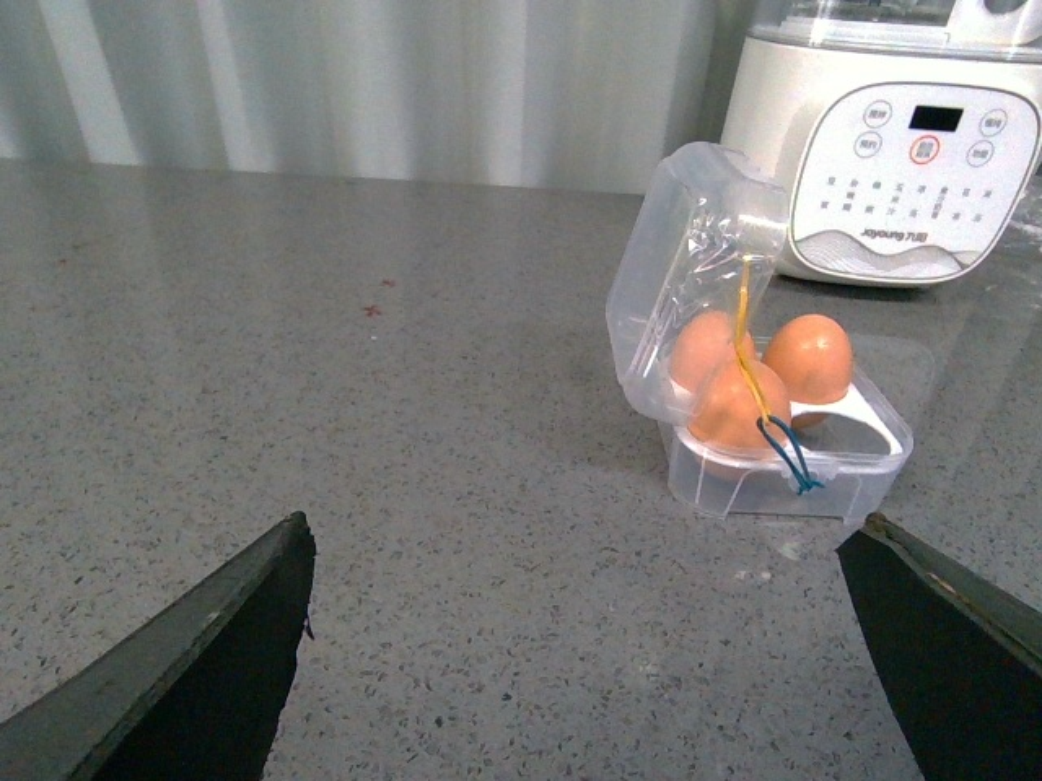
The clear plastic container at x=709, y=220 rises 13.7 centimeters from the countertop.
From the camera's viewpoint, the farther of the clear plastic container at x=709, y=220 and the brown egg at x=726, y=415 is the brown egg.
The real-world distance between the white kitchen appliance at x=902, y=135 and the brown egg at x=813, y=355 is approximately 23.7 centimeters.
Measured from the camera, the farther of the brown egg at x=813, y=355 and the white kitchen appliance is the white kitchen appliance.
